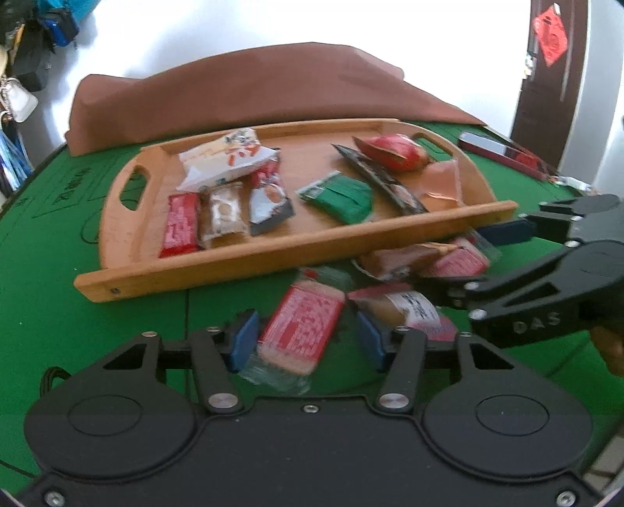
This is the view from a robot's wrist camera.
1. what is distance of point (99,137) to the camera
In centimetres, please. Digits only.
40.0
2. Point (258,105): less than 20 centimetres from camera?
No.
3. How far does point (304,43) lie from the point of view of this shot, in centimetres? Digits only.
51.1
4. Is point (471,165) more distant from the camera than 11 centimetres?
Yes.
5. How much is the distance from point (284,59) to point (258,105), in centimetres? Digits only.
13.4
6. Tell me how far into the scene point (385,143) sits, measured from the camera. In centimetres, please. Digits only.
27.0
